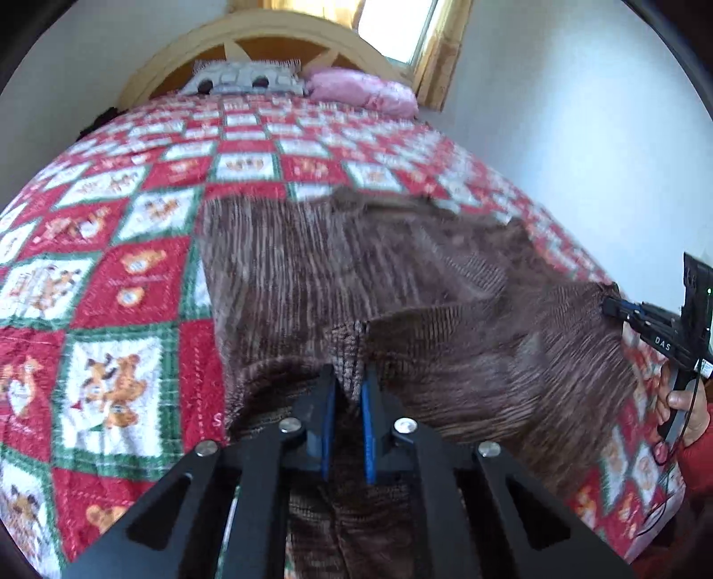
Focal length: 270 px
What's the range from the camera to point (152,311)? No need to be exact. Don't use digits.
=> fifteen centimetres
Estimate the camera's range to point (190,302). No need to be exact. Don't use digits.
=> sixteen centimetres
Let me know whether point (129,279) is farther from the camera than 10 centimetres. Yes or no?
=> yes
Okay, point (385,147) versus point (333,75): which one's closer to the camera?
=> point (385,147)
